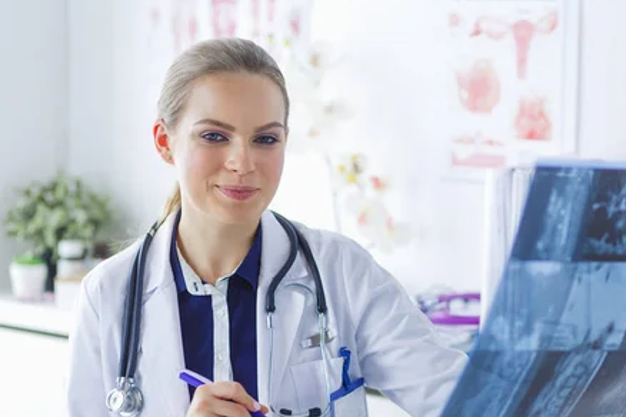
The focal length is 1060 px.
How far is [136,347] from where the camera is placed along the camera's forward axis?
145 centimetres

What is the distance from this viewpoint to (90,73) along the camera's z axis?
10.2 ft

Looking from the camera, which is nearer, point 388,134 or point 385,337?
point 385,337

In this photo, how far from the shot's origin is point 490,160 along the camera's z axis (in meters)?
2.33

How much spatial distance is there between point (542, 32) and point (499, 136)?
0.79ft

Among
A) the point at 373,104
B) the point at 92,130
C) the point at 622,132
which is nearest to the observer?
the point at 622,132

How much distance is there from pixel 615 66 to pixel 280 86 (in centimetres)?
91

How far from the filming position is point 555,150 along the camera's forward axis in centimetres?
224

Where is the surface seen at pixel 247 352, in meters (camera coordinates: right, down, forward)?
(-0.09, 0.20, 1.49)

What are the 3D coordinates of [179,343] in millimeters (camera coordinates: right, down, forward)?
(-183, 185, 1458)

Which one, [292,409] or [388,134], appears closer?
[292,409]

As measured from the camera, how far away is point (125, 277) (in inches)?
60.1

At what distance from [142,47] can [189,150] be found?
164 centimetres

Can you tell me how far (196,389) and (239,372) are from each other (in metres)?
0.10

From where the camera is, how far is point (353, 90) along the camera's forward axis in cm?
255

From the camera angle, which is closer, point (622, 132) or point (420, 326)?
point (420, 326)

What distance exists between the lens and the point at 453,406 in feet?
2.99

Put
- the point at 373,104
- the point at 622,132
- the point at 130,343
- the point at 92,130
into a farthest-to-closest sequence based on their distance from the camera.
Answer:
1. the point at 92,130
2. the point at 373,104
3. the point at 622,132
4. the point at 130,343

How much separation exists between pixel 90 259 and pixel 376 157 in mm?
904

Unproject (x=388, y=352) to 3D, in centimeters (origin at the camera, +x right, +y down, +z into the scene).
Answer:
(11, 20, 151)

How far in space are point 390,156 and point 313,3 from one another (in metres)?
0.45

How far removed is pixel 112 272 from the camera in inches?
60.1

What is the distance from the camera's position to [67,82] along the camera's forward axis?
316cm
